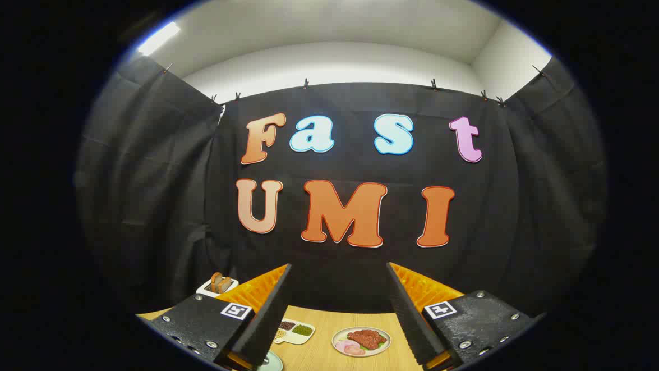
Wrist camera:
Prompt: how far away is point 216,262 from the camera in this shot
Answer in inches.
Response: 36.0

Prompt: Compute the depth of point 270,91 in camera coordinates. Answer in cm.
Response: 107.4

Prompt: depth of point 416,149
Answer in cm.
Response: 76.4

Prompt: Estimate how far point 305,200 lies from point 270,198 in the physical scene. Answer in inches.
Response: 7.7

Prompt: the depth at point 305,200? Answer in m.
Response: 0.842

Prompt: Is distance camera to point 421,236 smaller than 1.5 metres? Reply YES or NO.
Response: YES.

